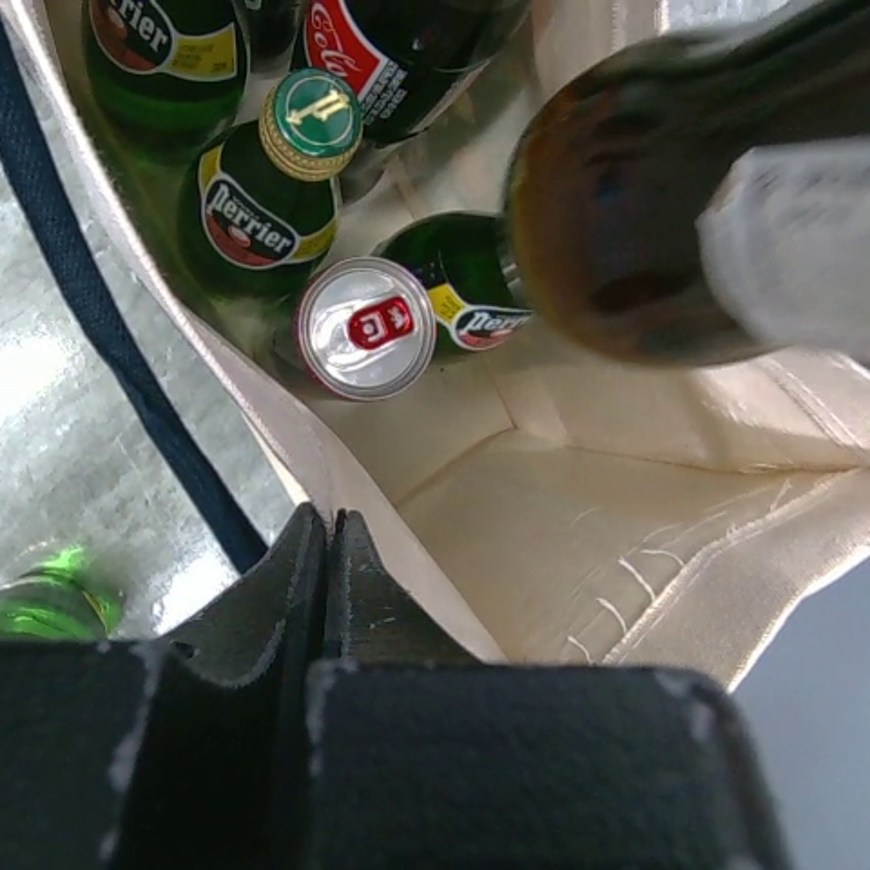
The gripper's remaining advance to be level with the can near (359,334) is 110 mm.
The left/right displacement of the Coca-Cola bottle near (408,55) relative to the tool tip is 18 mm to the right.
Counting only the direction the gripper points, the canvas bag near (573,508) is ahead of the jaw tips by 67 mm.
Centering the tool tip on the canvas bag calls for a sideways translation of 83 mm to the right.
